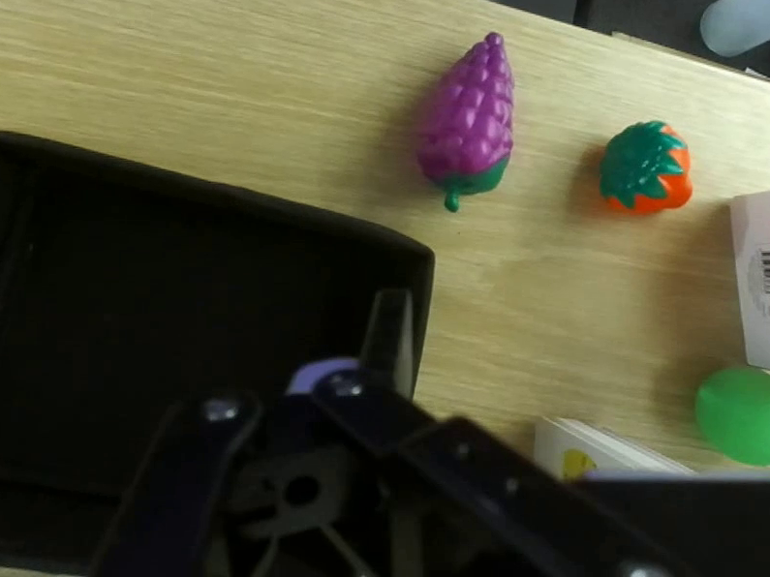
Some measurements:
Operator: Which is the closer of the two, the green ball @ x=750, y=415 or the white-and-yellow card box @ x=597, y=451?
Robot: The white-and-yellow card box.
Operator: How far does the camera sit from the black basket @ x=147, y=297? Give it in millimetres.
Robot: 305 millimetres.
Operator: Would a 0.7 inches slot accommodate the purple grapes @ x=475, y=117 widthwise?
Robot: No.
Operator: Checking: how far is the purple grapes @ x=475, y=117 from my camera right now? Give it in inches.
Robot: 12.1 inches.
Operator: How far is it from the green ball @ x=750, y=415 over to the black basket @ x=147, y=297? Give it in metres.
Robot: 0.285 metres.
